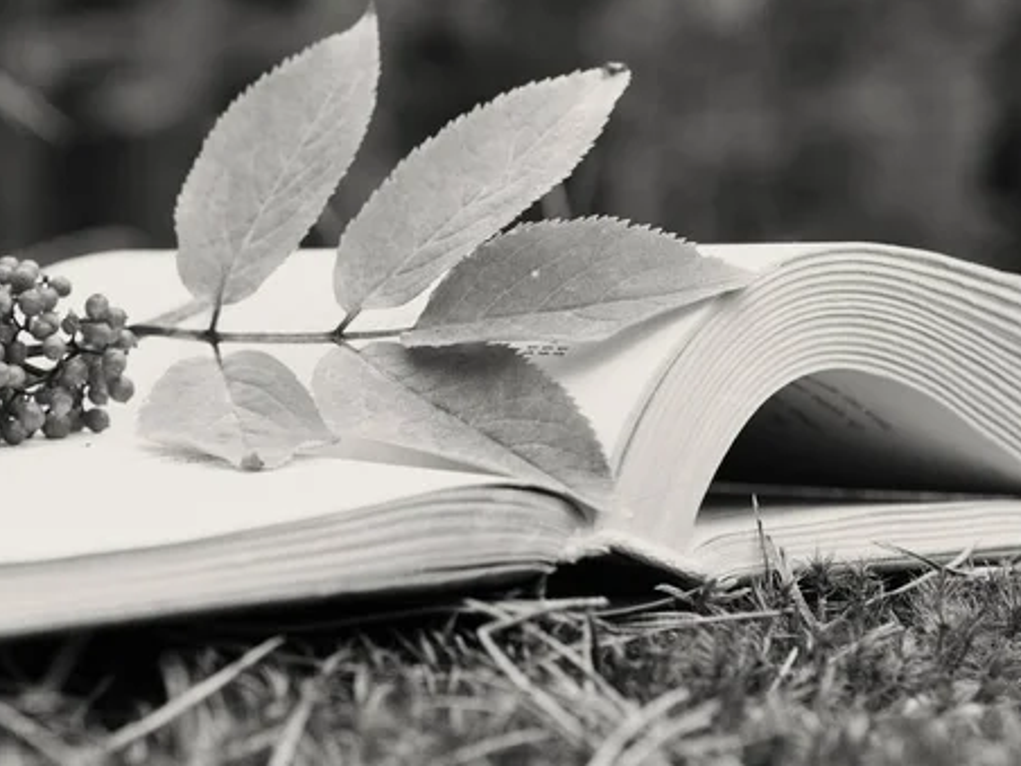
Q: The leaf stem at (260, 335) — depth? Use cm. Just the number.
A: 55
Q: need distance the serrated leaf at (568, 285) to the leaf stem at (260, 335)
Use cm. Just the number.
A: 8
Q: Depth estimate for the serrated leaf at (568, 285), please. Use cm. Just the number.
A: 52
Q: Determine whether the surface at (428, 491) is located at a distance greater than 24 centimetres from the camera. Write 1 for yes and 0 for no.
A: 1
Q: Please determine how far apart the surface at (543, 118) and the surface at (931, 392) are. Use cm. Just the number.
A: 12
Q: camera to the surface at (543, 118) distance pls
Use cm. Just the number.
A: 55
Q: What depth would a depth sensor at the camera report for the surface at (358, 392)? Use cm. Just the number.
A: 52
